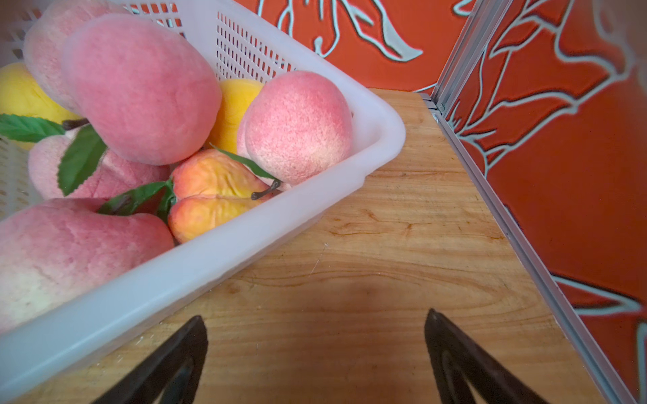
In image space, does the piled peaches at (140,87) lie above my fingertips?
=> yes
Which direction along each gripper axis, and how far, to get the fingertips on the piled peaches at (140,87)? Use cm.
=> 8.4cm to the left, 8.4cm up and 5.3cm forward
